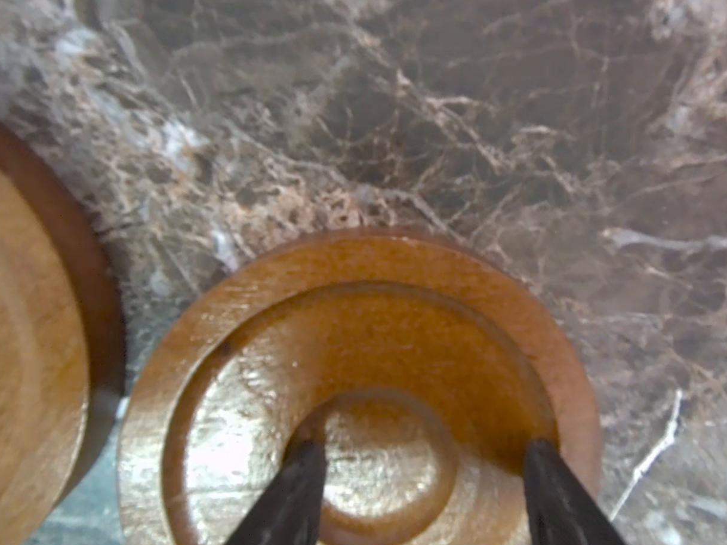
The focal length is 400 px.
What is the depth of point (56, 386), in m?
0.081
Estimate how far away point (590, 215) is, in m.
0.098
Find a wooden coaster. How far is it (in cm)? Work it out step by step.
Location: (367, 341)
Edge pixels: (127, 411), (595, 409)
Apparent span = sqrt((595 - 127)^2 + (411 - 409)^2) = 468 px
Actual span: about 10.3 cm
Depth = focal length * actual span / apparent span = 400 * 10.3 / 468 = 8.8 cm
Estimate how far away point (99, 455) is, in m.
0.096
